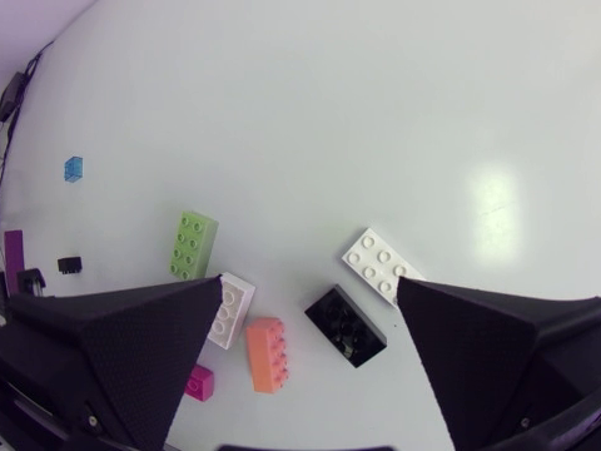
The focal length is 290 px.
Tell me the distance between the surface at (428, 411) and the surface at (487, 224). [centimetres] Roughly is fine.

18 cm

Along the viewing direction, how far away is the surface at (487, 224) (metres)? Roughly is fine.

0.20 m

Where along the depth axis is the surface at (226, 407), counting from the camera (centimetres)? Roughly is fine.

26 cm

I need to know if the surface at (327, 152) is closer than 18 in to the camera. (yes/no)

Yes

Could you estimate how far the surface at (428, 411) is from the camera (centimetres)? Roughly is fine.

20 cm

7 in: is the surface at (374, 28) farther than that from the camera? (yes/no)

Yes

